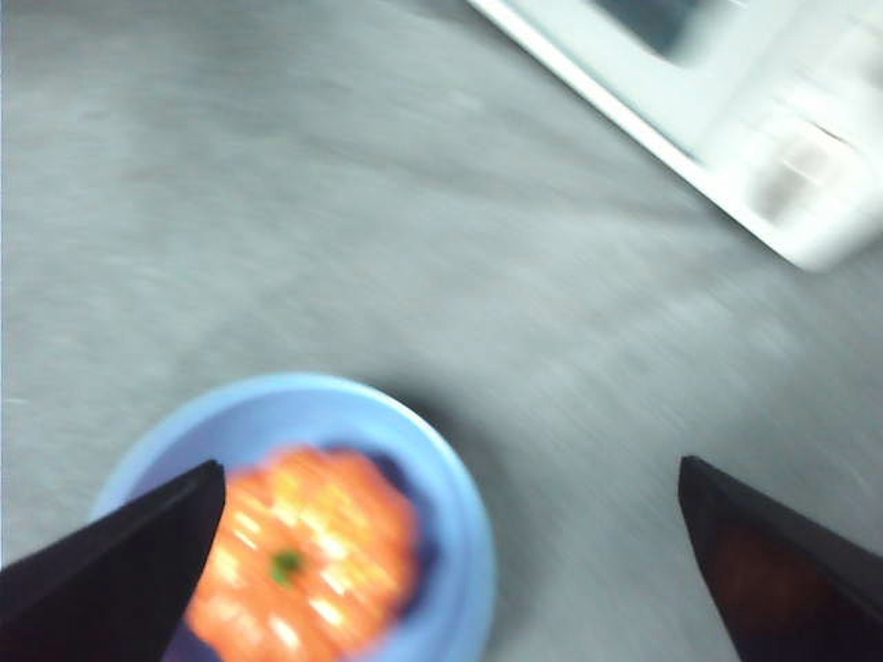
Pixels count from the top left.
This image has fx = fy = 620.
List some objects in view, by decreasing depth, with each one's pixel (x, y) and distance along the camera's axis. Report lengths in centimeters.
- white appliance: [771, 109], 23.5 cm
- blue bowl: [449, 617], 23.2 cm
- orange pumpkin: [311, 557], 21.1 cm

